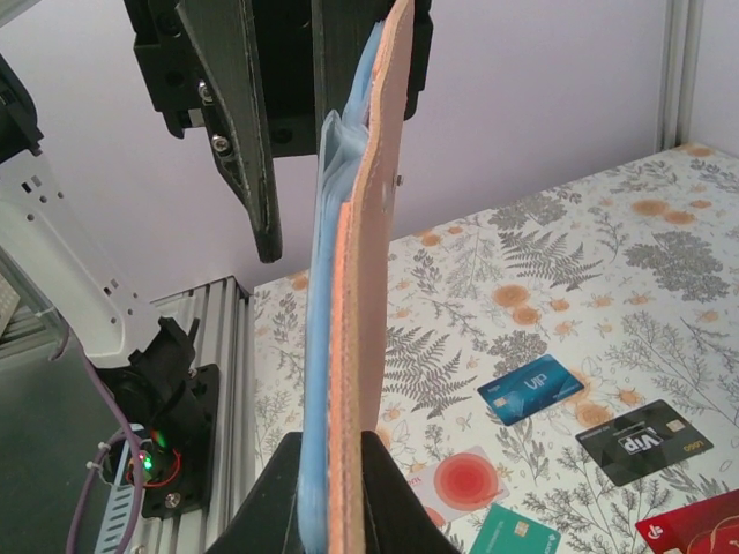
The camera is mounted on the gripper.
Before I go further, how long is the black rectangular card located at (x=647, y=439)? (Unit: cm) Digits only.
8.5
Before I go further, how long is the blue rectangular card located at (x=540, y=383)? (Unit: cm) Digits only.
8.4
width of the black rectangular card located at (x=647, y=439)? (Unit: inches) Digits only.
2.1
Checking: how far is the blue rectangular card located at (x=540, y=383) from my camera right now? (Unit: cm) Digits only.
48.3
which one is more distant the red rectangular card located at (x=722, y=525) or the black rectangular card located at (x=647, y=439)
black rectangular card
